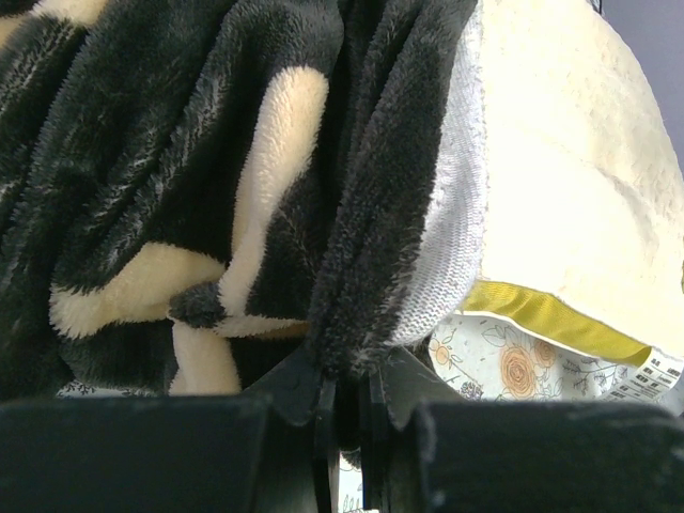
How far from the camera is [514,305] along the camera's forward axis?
26.7cm

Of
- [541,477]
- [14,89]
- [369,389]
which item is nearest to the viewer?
[541,477]

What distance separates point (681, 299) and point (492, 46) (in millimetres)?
225

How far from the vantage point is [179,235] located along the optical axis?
0.413 ft

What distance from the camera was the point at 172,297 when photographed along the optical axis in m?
0.13

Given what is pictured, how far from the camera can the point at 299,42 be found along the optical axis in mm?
122

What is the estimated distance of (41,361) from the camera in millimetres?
132

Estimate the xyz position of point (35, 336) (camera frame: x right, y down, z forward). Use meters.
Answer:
(-0.083, 0.022, 0.127)

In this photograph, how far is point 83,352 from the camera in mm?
132

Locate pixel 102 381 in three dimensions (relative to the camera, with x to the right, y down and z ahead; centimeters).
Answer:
(-7.1, 3.7, 13.8)

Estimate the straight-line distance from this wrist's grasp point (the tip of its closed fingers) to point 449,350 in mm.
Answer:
188

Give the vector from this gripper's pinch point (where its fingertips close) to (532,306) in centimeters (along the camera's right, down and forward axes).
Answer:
(11.0, 1.0, 12.2)

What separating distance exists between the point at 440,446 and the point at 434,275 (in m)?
0.08

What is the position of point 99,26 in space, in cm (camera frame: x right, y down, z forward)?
(-6.0, -5.7, 11.6)

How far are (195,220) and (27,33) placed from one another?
0.197 ft

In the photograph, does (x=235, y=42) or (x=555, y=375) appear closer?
(x=235, y=42)

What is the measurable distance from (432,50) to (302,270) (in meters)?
0.06

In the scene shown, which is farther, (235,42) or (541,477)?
(235,42)

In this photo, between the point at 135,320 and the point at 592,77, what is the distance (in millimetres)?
357

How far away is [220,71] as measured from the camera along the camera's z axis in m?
0.12

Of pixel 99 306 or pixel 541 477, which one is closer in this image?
pixel 541 477

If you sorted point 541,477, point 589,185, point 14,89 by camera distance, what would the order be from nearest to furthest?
point 541,477
point 14,89
point 589,185

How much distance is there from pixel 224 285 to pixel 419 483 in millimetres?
94

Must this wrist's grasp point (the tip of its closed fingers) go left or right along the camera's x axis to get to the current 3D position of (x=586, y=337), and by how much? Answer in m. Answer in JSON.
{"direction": "right", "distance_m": 0.161}

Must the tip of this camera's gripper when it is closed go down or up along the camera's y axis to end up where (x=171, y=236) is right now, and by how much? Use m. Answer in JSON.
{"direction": "up", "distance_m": 0.026}

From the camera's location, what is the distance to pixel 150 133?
11.8 cm

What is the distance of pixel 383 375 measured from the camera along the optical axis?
0.287 ft
